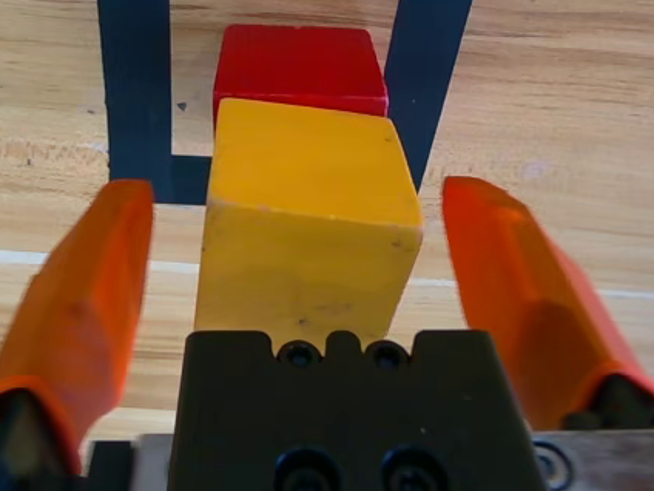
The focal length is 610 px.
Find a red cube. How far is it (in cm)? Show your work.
Pixel: (296, 71)
Edge pixels: (216, 71), (379, 70)
Size in pixels = √((379 − 216)² + (71 − 70)²) = 163 px
Real size ≈ 4.0 cm
Distance = focal length × real size / size in pixels = 610 × 4.0 / 163 = 15.0 cm
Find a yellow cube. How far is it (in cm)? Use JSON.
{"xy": [310, 207], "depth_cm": 10.9}
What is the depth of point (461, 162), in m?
0.194
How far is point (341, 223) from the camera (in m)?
0.108
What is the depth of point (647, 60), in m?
0.173
